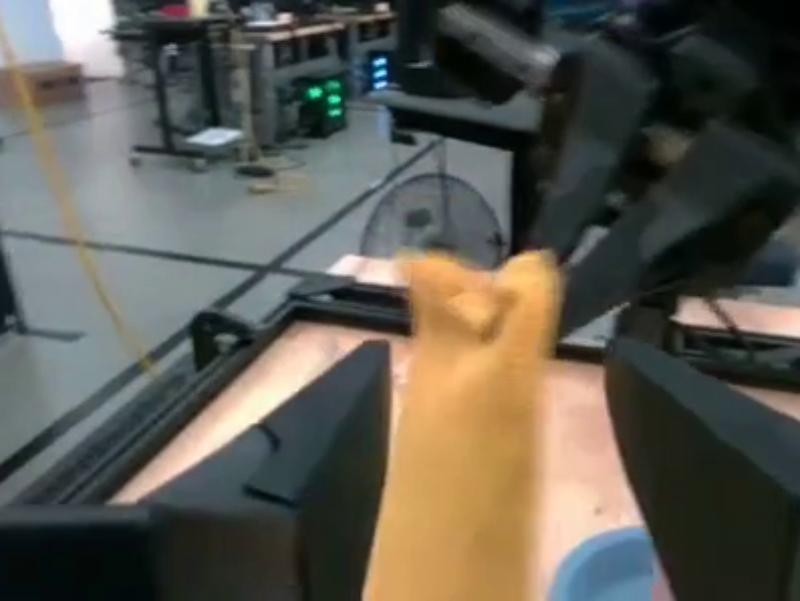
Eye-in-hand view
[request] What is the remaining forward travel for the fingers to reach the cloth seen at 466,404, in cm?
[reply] 3.1
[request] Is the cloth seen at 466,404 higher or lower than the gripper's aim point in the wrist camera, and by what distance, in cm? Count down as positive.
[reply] 3.0
